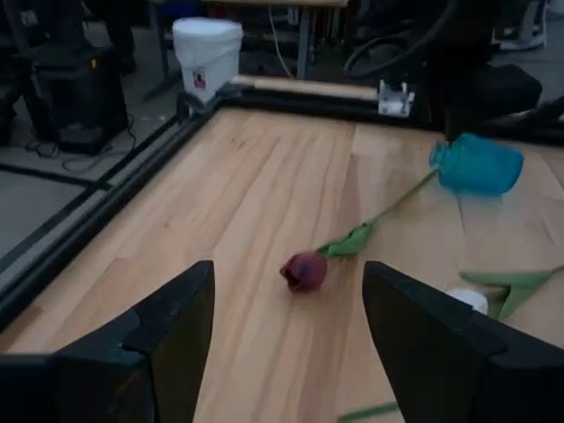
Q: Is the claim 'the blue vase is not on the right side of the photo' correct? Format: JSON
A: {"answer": "no"}
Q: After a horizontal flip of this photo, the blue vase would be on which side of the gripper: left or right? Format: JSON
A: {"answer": "left"}
